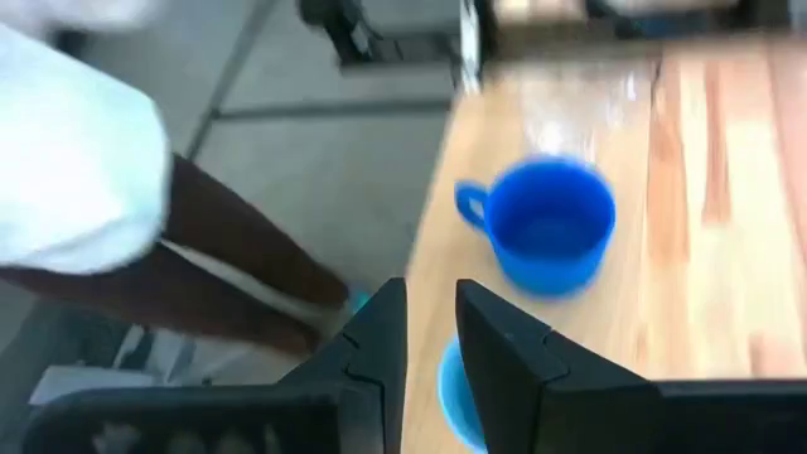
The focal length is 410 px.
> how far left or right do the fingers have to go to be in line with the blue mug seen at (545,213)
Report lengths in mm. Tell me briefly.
Looks like 111 mm right.
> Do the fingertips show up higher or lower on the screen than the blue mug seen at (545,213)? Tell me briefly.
The fingertips are lower in the image.
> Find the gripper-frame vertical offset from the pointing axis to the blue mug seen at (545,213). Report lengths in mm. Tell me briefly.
Move the gripper 57 mm down.
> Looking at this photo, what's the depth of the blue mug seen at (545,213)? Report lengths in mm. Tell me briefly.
Depth: 348 mm.
